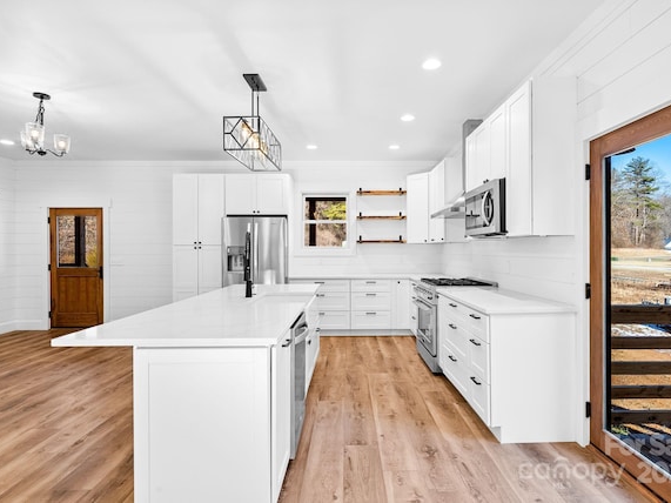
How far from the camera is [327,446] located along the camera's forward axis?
2.57 m

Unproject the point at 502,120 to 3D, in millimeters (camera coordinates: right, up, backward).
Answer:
(1252, 981, -2991)

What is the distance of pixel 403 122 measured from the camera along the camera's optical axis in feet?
14.9

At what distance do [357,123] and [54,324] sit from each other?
5.81 meters

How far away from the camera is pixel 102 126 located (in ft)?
15.7

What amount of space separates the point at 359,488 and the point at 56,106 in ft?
14.5

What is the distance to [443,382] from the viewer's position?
382cm

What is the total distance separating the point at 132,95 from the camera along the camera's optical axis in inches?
151

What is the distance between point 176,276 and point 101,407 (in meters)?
2.84

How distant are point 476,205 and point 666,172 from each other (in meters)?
1.53

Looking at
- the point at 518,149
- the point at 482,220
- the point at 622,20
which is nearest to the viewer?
the point at 622,20

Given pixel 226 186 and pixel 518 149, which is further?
pixel 226 186

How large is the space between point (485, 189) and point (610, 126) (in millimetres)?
1011

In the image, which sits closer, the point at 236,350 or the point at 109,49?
the point at 236,350

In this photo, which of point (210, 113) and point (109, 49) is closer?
point (109, 49)

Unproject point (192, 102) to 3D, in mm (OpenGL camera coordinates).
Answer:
(-1391, 1447, -4000)

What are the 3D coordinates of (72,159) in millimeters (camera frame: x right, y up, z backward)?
(-4117, 1445, -6509)

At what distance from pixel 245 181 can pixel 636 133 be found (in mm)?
4816

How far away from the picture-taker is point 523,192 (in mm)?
2697

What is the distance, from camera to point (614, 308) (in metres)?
2.32

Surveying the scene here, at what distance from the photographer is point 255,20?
2550 millimetres

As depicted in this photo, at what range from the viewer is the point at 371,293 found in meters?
5.95

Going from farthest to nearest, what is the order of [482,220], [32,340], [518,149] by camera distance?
1. [32,340]
2. [482,220]
3. [518,149]
